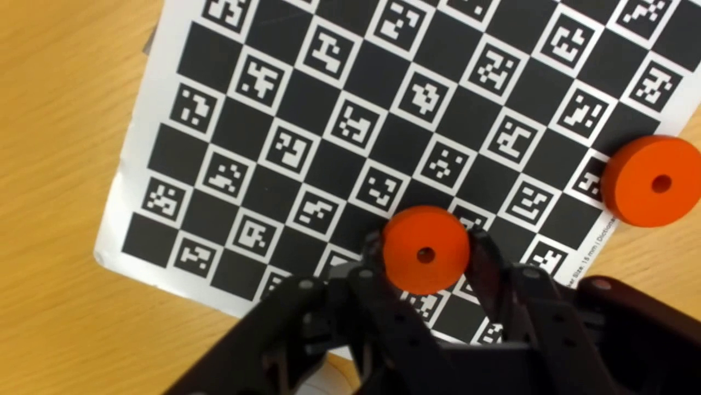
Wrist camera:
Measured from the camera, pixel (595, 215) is 17.0 centimeters away.
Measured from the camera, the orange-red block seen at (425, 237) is 15.9 centimeters away.
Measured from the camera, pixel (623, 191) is 15.6 centimeters away.
